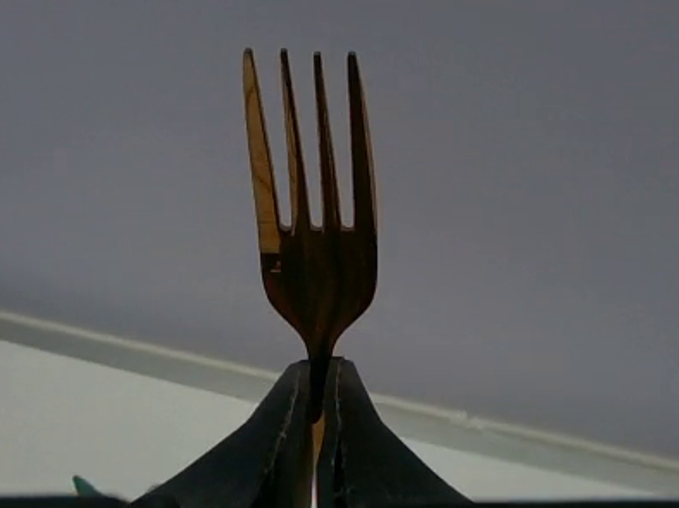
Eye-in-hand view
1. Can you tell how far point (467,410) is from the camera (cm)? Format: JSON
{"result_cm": 51.9}
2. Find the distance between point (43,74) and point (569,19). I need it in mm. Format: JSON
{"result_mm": 319}
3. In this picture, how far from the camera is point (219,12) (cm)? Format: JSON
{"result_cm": 37.0}
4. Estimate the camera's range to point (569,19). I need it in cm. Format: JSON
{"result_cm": 31.4}
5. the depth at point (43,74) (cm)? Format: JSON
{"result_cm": 44.0}
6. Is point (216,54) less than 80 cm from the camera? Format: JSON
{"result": true}
